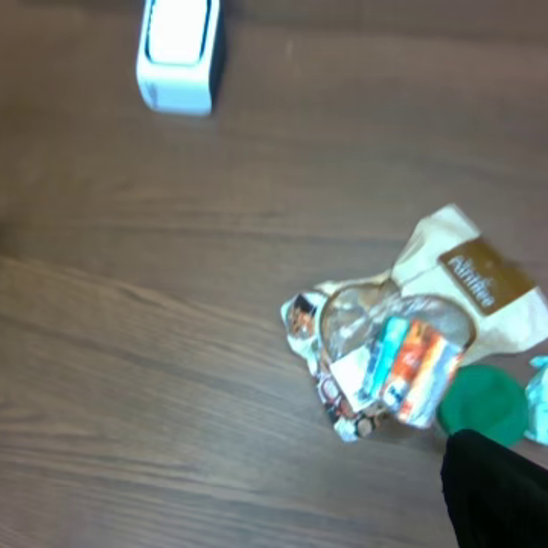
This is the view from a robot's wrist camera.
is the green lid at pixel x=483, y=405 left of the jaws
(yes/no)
no
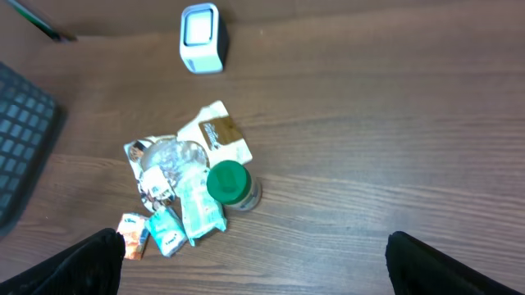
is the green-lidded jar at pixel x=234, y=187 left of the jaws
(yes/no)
yes
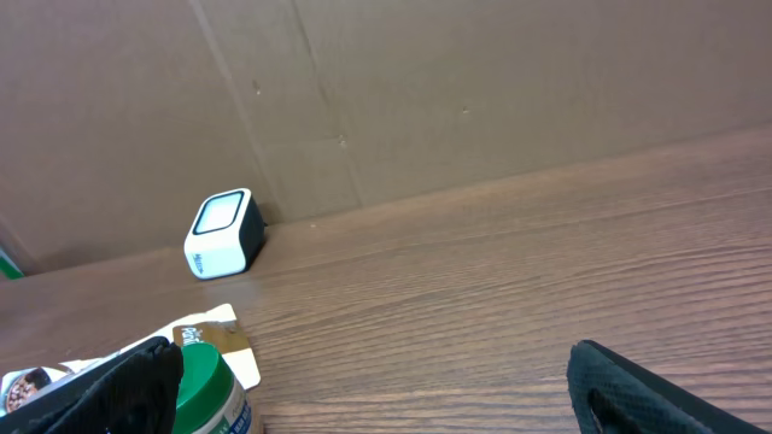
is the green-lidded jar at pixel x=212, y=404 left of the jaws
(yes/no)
yes
